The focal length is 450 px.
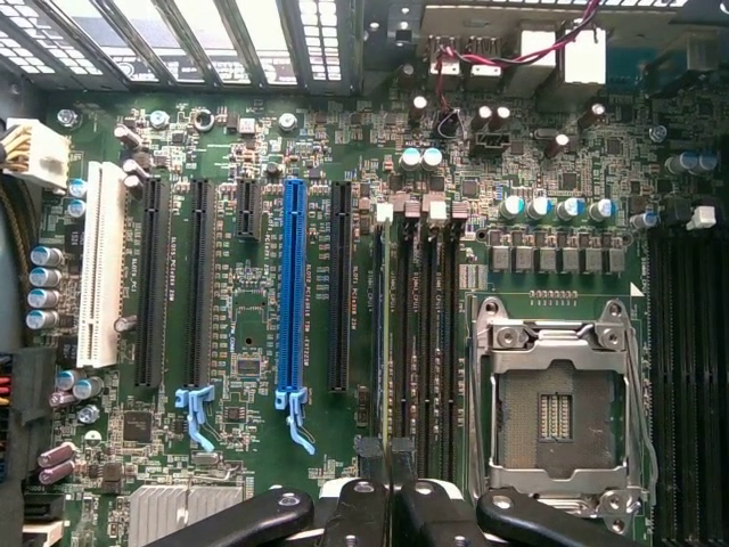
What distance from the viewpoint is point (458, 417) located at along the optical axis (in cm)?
19.6

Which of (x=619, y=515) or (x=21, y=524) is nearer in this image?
(x=21, y=524)

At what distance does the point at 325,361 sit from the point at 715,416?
175 millimetres

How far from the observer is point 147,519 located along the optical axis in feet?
0.602

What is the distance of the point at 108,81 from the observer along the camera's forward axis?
196 millimetres

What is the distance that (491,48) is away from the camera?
7.53 inches

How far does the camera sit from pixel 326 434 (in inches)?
7.72

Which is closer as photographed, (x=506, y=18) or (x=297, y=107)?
(x=506, y=18)

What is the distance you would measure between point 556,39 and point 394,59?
0.067 m

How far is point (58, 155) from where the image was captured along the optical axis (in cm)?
19.4

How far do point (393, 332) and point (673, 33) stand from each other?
0.172 m

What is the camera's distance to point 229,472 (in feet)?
0.637

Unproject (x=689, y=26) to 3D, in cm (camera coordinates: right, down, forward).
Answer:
(13.3, -10.3, 18.2)

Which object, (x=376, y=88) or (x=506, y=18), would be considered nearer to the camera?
(x=506, y=18)

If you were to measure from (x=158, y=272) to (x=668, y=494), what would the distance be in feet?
0.794

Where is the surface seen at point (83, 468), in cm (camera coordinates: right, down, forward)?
(-12.2, 8.3, 19.3)

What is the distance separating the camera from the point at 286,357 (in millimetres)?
190

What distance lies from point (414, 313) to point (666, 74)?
0.513ft

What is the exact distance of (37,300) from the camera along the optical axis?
0.190m

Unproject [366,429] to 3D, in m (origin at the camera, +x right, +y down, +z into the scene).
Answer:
(0.001, 0.066, 0.197)

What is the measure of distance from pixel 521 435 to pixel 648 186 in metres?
0.129
